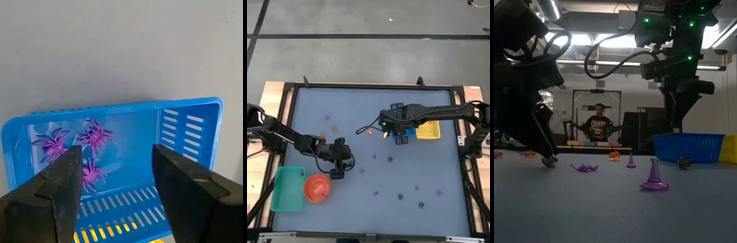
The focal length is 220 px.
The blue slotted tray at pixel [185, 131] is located 11 centimetres from the end effector's fingertips.
